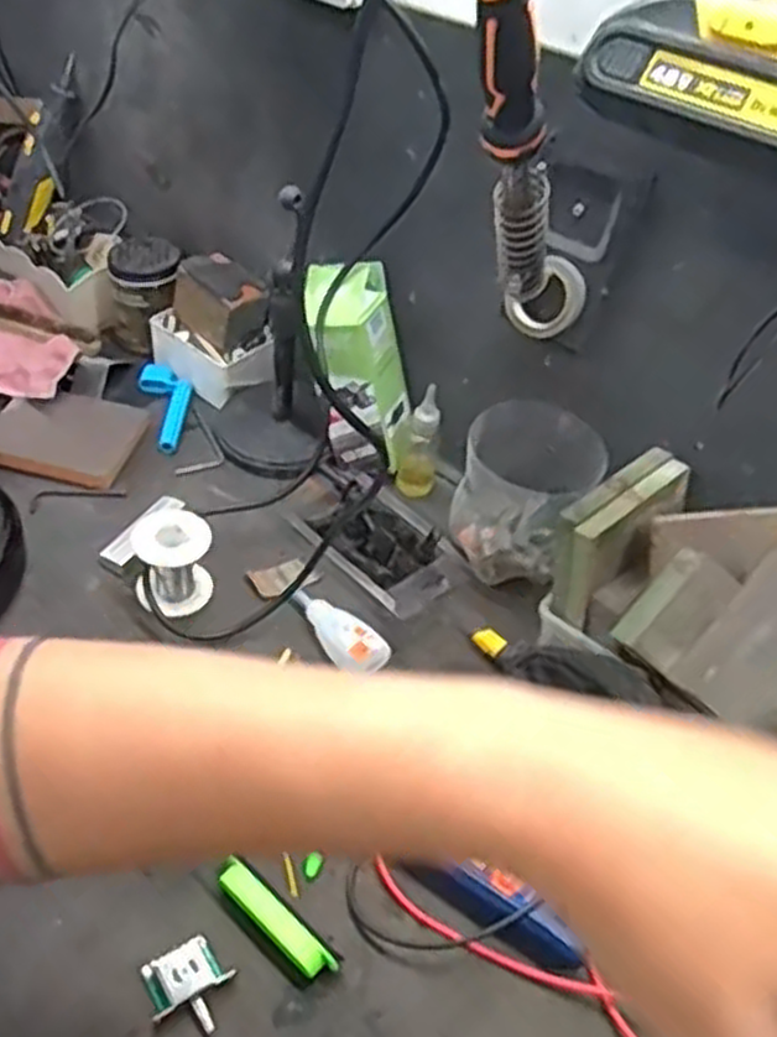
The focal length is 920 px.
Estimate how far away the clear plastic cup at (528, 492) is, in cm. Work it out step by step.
Opposite edges: (530, 399), (531, 581)
True size ≈ 13.1 cm
Size in pixels = sqrt((531 - 530)^2 + (581 - 399)^2) = 182 px
Depth = focal length * true size / size in pixels = 920 * 13.1 / 182 = 66.2 cm
